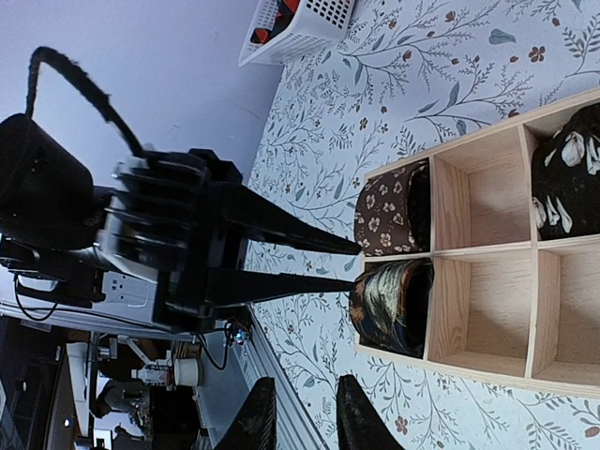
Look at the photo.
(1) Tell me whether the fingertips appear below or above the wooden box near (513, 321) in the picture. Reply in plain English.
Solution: In the picture, the fingertips are below the wooden box near (513, 321).
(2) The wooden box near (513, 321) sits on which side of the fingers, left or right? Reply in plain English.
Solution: To bring the tool in line with the wooden box near (513, 321), nudge it right.
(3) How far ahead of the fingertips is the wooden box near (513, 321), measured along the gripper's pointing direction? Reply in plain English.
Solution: The approach depth from the fingertips to the wooden box near (513, 321) is about 7.8 centimeters.
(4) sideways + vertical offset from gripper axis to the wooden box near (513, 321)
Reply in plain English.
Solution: The in-plane displacement from the gripper axis to the wooden box near (513, 321) amounts to 15.1 centimeters right and 5.7 centimeters down.
